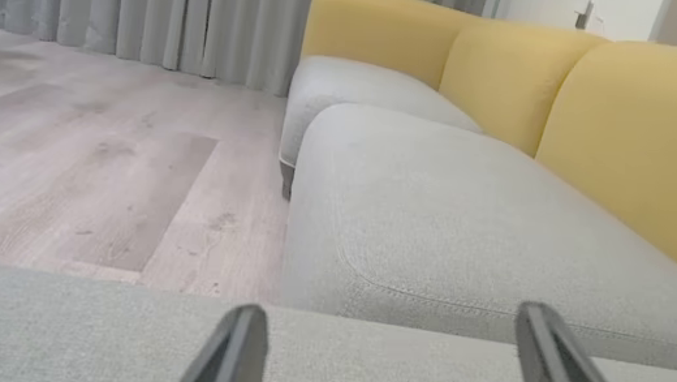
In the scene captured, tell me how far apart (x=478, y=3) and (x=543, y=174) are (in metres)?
2.617

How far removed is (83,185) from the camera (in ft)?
5.364

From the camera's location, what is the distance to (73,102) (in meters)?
2.424

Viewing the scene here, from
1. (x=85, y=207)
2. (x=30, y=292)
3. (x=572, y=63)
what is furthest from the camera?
(x=572, y=63)

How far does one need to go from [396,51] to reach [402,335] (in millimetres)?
2503

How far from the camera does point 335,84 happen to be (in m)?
1.971

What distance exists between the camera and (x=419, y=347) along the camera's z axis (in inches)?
16.60

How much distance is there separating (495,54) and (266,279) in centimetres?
125.4

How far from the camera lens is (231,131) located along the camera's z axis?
258.7 centimetres

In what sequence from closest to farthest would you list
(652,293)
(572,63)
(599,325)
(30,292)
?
(30,292) → (599,325) → (652,293) → (572,63)

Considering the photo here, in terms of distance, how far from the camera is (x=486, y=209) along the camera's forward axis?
842mm

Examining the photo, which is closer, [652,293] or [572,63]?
[652,293]

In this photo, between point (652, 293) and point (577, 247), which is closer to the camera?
point (652, 293)

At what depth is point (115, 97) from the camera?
268.3 cm

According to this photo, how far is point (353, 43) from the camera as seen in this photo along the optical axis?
284.7cm

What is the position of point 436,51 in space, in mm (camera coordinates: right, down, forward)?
(428, -597, 2816)

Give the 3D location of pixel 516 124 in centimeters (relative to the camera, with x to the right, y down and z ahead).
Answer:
(50.4, -18.7, 180.5)

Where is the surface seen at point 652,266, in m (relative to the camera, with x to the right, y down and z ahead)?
(0.421, 0.099, 0.816)

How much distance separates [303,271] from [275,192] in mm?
1209

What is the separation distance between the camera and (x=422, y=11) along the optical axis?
2.825 m

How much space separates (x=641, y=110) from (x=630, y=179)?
147 millimetres

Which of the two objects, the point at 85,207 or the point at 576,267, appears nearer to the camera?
the point at 576,267

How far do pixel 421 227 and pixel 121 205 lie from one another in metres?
1.024
